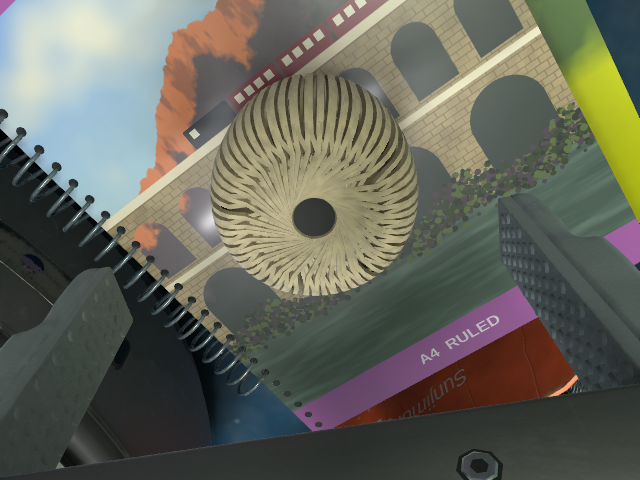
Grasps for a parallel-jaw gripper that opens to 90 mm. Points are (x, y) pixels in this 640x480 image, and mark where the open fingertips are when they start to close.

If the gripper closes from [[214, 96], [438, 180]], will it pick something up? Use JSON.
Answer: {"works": true}

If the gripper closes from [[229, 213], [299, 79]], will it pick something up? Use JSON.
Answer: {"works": false, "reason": "too_narrow"}

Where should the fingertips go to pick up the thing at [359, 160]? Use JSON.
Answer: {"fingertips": [[194, 176], [432, 180]]}

